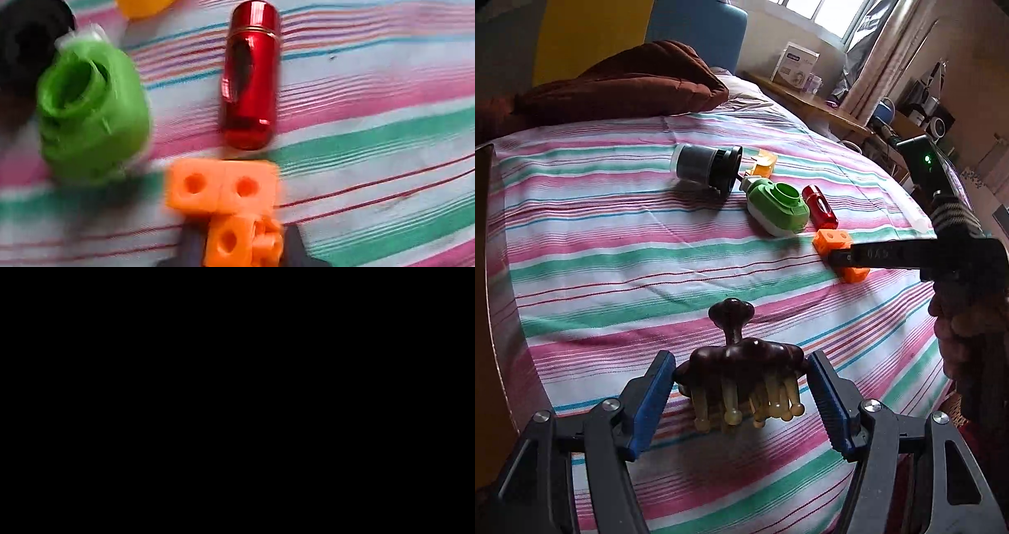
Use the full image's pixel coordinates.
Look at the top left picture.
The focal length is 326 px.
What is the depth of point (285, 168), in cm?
13.5
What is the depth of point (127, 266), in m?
0.123
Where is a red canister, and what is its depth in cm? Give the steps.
Position in the image: (250, 82)
Edge pixels: (223, 73), (278, 77)
Size in pixels = √((278 - 223)² + (77 - 73)²) = 55 px
Physical size ≈ 2.3 cm
Distance = focal length · physical size / size in pixels = 326 · 2.3 / 55 = 13.6 cm
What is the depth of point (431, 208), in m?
0.122
